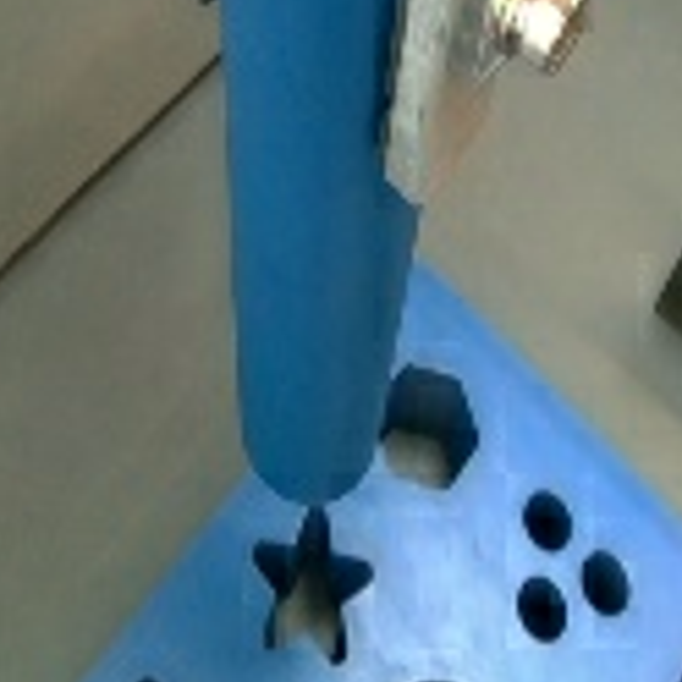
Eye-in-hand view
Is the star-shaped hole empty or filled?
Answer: Empty
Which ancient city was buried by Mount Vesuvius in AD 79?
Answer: Pompeii was buried by the eruption of Mount Vesuvius in AD 79.
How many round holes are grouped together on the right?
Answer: There are three round holes grouped together.
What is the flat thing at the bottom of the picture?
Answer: It is a blue board with shaped holes cut in it.
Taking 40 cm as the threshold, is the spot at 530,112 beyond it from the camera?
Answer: Yep
